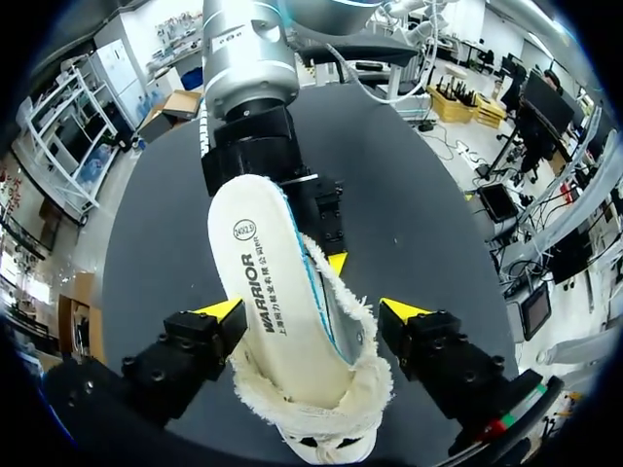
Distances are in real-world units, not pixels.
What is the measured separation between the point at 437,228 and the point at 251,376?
0.266 m

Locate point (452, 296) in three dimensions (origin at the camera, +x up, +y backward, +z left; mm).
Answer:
(-82, -198, -167)

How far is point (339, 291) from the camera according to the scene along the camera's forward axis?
147 mm

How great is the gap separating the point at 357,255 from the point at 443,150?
1.646 meters

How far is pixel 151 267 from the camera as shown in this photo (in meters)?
0.248

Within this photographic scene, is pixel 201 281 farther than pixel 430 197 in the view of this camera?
No

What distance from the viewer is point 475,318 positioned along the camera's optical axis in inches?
7.03

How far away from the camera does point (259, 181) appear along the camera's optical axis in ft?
0.339

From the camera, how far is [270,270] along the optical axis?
0.108m

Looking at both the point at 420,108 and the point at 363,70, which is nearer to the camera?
the point at 420,108

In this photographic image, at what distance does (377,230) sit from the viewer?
24.7cm

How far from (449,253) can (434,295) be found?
0.060 meters

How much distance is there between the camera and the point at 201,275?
23.7 cm

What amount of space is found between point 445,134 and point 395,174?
1.755m

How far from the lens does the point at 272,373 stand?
11.3cm

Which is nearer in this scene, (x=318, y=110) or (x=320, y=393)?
(x=320, y=393)

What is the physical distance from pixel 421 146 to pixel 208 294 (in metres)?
0.408

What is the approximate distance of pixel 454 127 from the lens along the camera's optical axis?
1497 mm

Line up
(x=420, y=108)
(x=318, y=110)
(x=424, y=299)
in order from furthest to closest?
1. (x=420, y=108)
2. (x=318, y=110)
3. (x=424, y=299)

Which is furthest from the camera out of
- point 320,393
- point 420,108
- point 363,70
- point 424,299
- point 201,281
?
point 363,70

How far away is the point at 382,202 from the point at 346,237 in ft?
0.237

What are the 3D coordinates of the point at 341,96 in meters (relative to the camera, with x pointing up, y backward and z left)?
(0.309, -0.409, -0.065)

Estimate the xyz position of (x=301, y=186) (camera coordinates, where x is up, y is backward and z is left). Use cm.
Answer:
(3.7, -17.8, 1.1)
